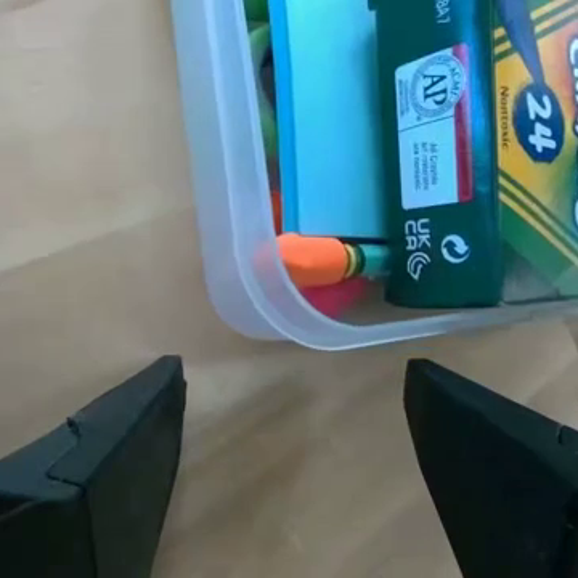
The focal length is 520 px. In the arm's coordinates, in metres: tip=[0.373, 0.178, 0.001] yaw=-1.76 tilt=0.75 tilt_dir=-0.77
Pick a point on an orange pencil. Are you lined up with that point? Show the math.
Orange pencil: pixel (312, 256)
Where the gripper would land if lowered vertically: (276, 388)
Error right in the picture ≈ 0.001 m
Error up in the picture ≈ 0.028 m
Picture right, in the arm's axes = (cos(yaw), sin(yaw)) = (cos(-1.76), sin(-1.76)) = (-0.188, -0.982)
Picture up, in the arm's axes = (-sin(yaw), cos(yaw)) = (0.982, -0.188)
Move = error right × picture right + error up × picture up = 0.001 × (-0.188, -0.982) + 0.028 × (0.982, -0.188) = (0.027, -0.006) m
New position = tip + move = (0.373, 0.178) + (0.027, -0.006) = (0.400, 0.172) m
Length of the move = √(0.027² + (-0.006)²) = 0.028 m
Lined up (within 0.02 m)? 0.028 ≥ 0.02, so no
